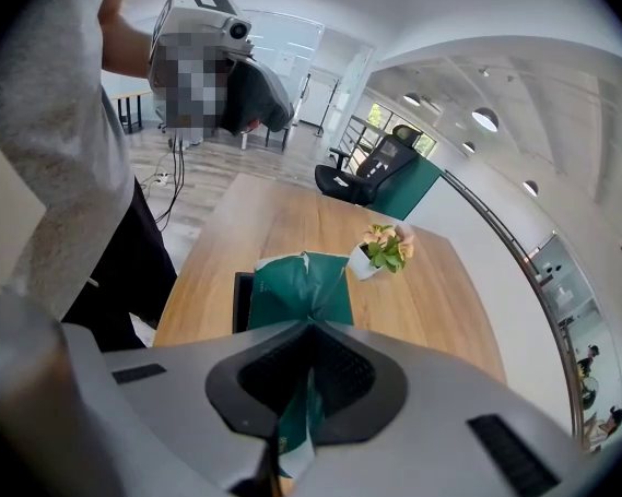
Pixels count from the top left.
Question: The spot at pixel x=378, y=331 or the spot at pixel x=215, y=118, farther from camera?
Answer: the spot at pixel x=378, y=331

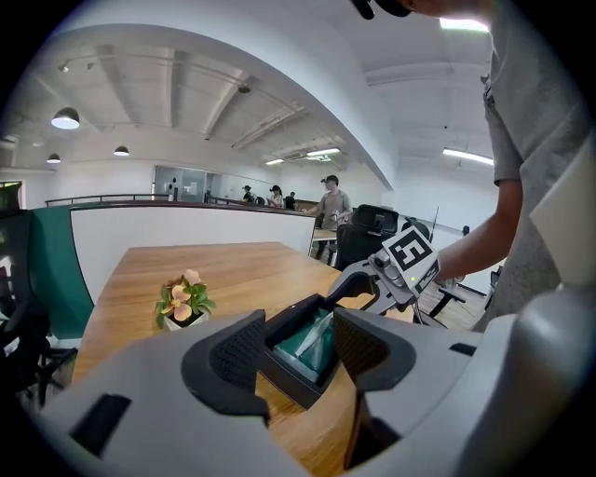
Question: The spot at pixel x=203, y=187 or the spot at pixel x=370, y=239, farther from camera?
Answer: the spot at pixel x=203, y=187

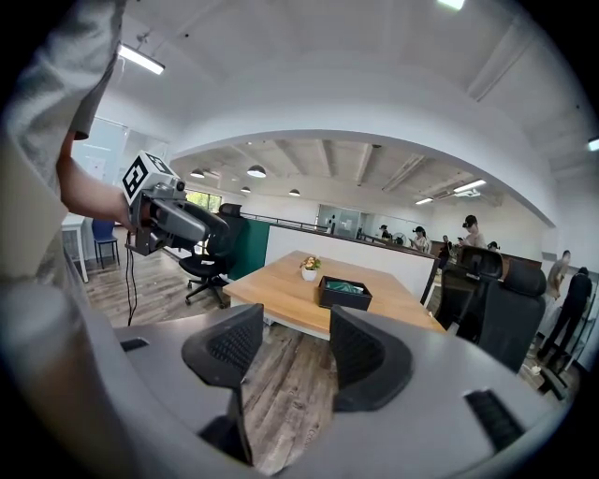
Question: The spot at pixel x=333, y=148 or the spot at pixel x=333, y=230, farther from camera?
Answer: the spot at pixel x=333, y=230

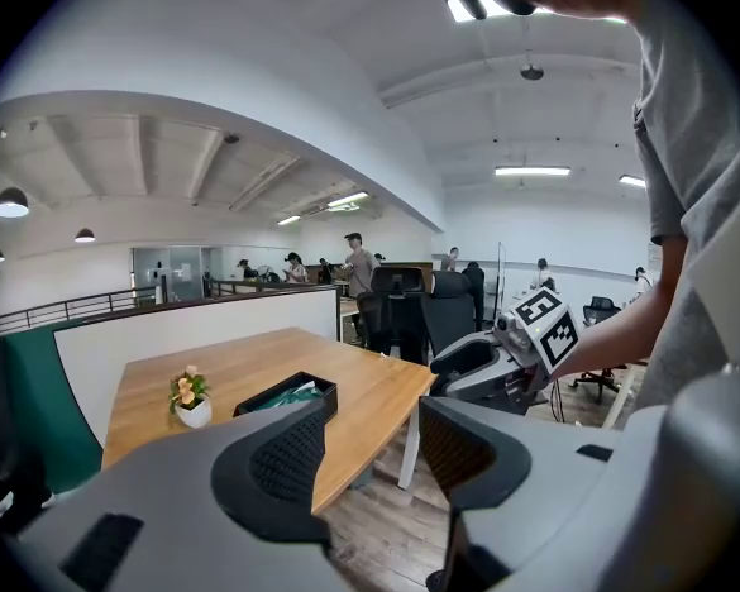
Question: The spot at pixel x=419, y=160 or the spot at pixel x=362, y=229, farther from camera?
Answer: the spot at pixel x=362, y=229

